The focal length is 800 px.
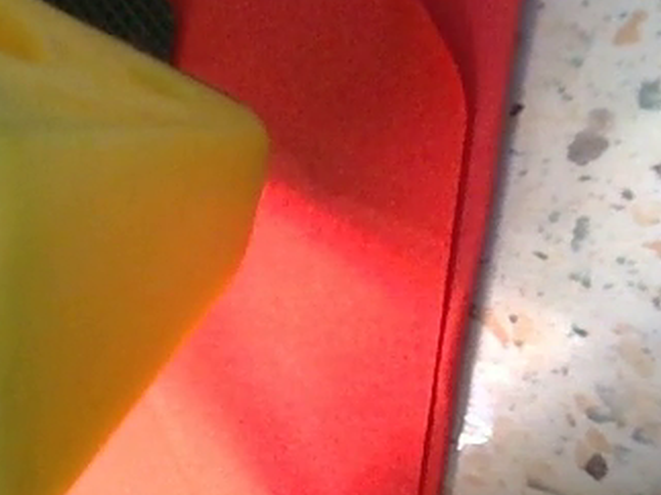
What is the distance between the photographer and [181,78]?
0.062 metres

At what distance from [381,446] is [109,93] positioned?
4.8 cm

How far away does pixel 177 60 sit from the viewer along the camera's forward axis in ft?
0.305

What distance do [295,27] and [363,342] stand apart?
0.106ft

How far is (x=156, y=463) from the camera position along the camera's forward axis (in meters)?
0.101

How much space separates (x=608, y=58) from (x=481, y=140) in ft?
0.039

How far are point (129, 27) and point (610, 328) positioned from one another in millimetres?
59

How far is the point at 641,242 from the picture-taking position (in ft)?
0.218

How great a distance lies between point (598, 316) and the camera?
6.9 cm

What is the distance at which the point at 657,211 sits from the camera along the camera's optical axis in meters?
0.066

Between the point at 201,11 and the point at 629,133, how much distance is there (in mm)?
48

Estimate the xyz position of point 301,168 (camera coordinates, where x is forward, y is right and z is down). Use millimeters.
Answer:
(84, -3, -8)

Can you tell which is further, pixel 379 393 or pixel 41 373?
pixel 379 393

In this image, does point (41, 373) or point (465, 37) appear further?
point (465, 37)

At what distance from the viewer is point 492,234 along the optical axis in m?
0.074

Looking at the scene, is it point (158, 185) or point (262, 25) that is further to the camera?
point (262, 25)

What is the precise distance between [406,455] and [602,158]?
3.3 centimetres

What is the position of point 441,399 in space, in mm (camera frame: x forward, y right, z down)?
(77, 11, 15)

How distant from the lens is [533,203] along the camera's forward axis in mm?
71

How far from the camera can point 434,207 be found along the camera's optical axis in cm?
7.5

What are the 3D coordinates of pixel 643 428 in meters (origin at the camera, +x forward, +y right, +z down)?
(0.067, 0.026, 0.015)
